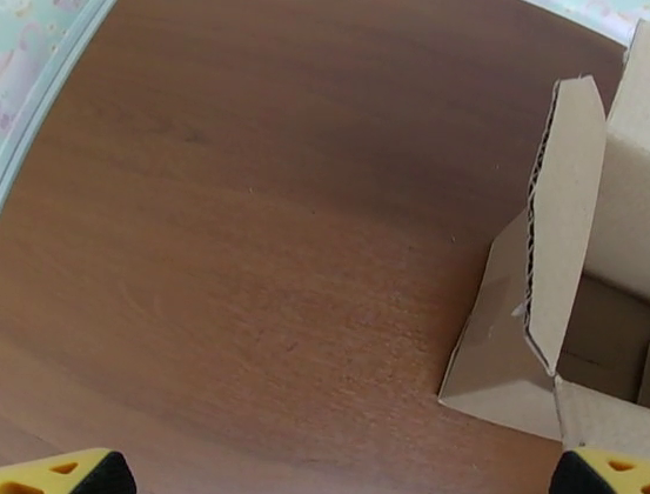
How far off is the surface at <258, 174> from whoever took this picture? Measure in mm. Around 370 mm.
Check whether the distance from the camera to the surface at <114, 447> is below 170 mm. No.
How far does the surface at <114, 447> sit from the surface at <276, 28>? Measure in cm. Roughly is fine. They're about 37 cm apart.
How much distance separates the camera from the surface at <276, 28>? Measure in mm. Close to 413 mm.
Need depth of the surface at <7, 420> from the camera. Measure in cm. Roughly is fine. Around 30 cm.
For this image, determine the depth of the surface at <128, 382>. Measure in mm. 319 mm from the camera.
